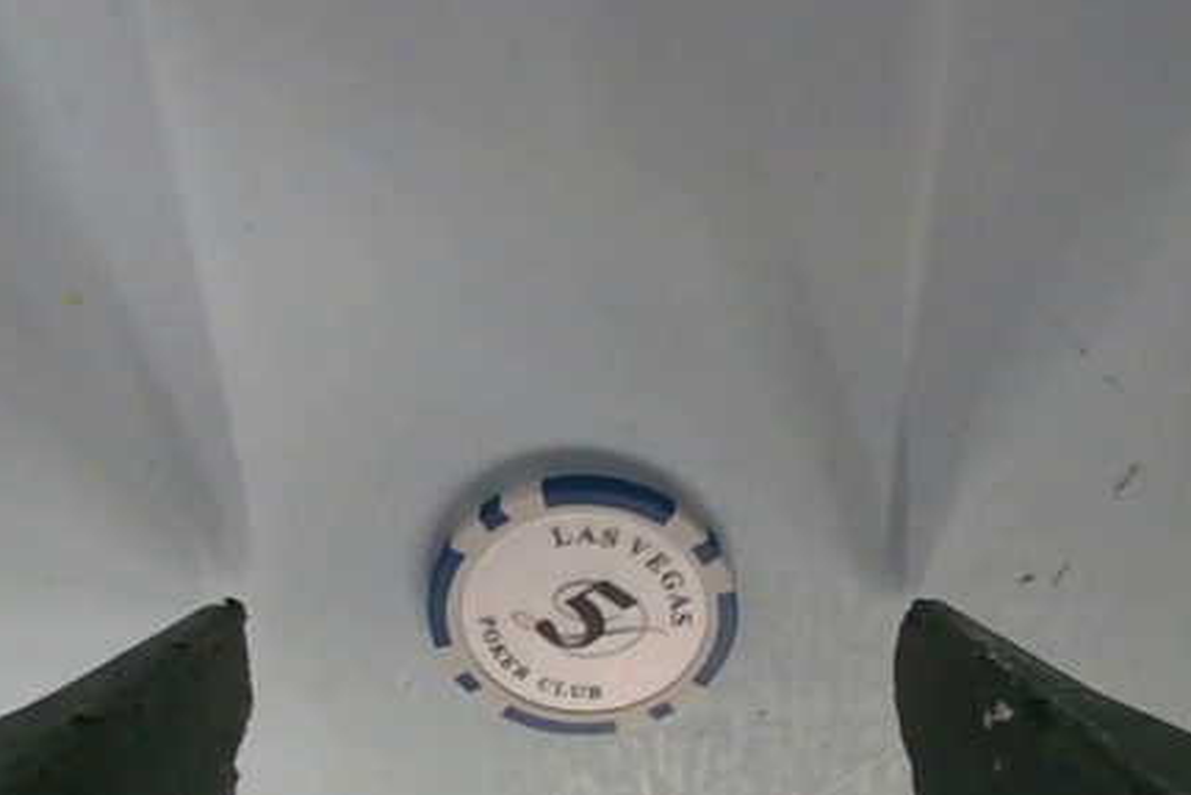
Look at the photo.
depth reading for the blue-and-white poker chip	0.16 meters.
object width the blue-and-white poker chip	0.04 meters.
